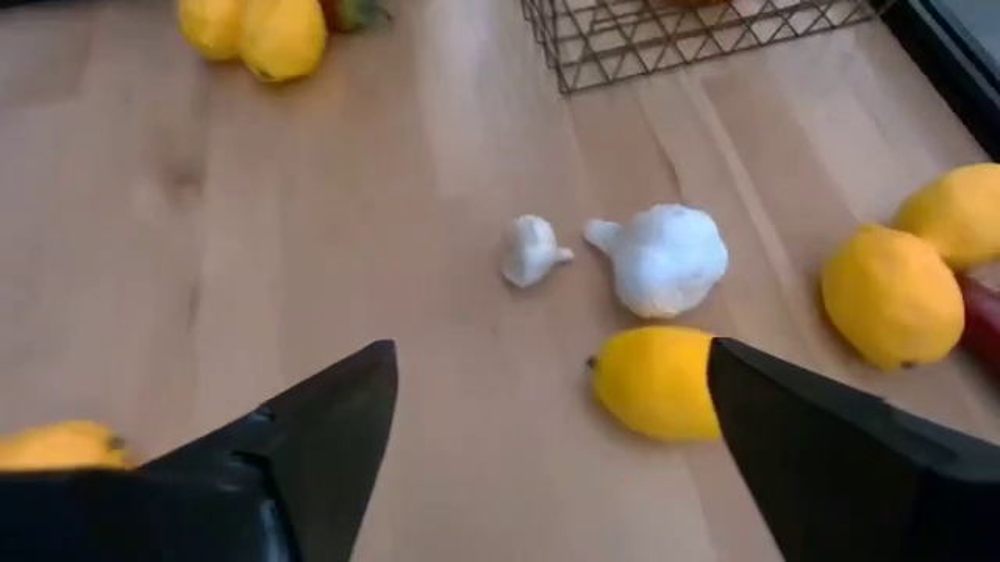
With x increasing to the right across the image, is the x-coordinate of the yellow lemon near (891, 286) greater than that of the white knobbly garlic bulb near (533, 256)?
Yes.

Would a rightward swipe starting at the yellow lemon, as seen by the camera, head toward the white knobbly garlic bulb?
No.

